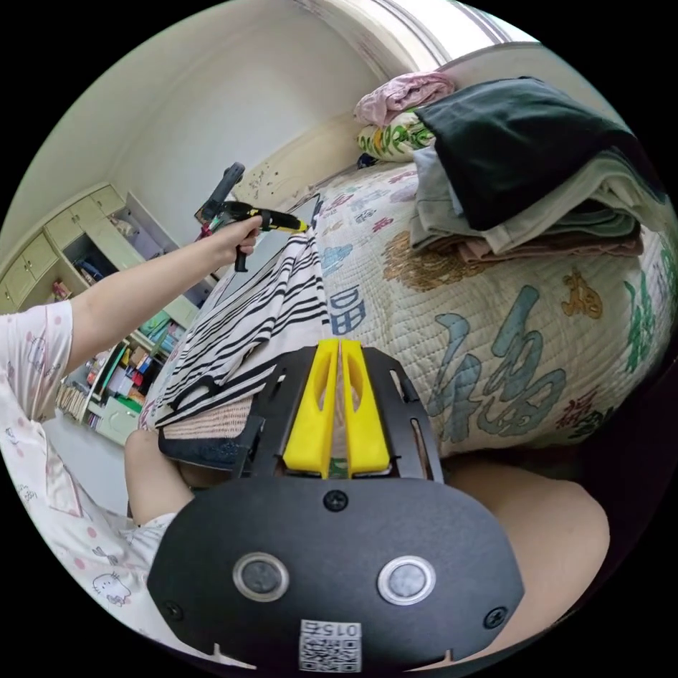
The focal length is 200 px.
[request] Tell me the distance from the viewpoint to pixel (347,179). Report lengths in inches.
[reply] ~61.7 inches
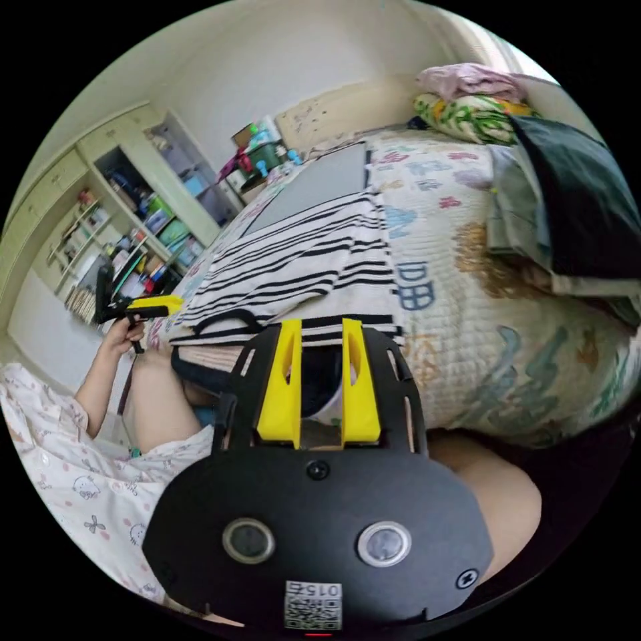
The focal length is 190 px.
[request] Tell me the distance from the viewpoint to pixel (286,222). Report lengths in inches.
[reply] ~23.8 inches
